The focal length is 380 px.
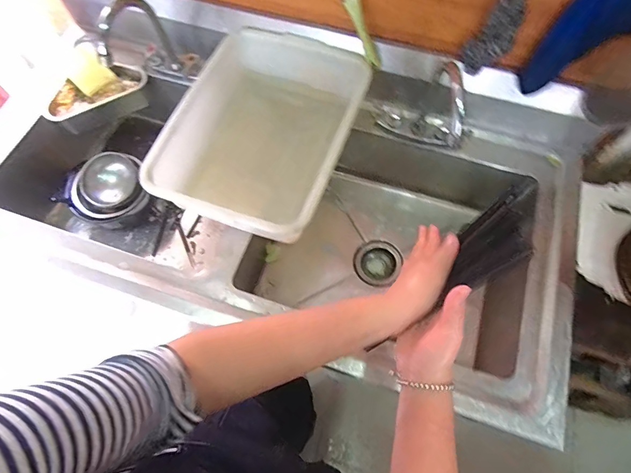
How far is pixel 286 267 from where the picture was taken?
856 mm

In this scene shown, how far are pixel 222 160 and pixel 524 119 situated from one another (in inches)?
25.62

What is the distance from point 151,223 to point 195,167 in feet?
0.898

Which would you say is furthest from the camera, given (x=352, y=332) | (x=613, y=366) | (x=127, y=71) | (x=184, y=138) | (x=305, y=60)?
(x=613, y=366)

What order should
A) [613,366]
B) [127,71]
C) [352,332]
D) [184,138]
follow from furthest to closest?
[613,366], [127,71], [184,138], [352,332]

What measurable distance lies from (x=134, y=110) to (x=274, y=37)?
37.2cm

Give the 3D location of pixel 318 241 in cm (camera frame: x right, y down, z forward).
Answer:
(0.8, 1.2, 88.6)

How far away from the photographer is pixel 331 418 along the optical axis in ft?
3.892

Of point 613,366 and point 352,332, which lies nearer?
point 352,332

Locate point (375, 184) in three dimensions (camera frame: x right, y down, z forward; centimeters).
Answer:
(14.6, -12.7, 92.2)

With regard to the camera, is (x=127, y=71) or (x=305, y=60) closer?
(x=305, y=60)

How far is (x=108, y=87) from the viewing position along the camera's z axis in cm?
81.5

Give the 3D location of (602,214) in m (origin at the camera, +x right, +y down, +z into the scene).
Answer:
(0.525, -0.040, 0.689)

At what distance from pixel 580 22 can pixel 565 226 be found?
1.077 ft

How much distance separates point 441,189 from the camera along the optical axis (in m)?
0.908

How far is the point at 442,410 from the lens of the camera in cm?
35.6

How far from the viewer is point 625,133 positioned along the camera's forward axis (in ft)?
2.258

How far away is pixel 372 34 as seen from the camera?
28.03 inches

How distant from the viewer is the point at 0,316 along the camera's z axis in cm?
150.7

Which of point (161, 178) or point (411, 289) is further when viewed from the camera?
point (161, 178)

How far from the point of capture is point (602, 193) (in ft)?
2.301

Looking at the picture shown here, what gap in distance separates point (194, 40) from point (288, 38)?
0.787 feet

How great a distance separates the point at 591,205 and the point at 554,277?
0.566 feet
